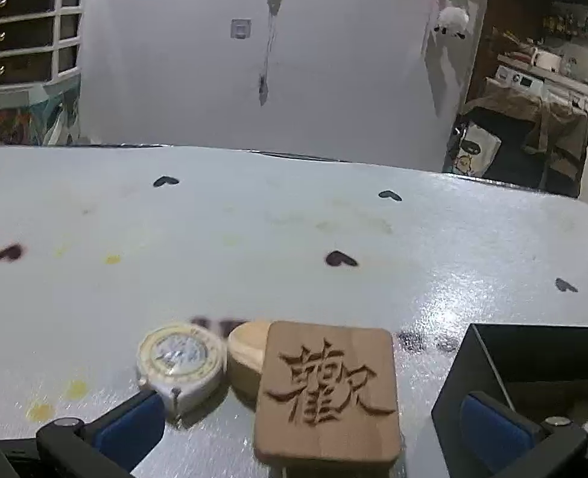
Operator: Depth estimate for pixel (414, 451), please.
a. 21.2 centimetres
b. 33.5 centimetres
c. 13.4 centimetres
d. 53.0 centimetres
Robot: a
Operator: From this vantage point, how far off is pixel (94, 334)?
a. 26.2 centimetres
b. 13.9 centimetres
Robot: a
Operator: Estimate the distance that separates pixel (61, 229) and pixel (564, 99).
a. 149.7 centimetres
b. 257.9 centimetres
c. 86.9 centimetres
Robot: b
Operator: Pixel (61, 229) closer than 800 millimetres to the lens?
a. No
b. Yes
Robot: b
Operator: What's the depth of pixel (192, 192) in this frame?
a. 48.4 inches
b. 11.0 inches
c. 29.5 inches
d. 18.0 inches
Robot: d
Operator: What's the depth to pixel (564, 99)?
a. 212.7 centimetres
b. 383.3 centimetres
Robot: a
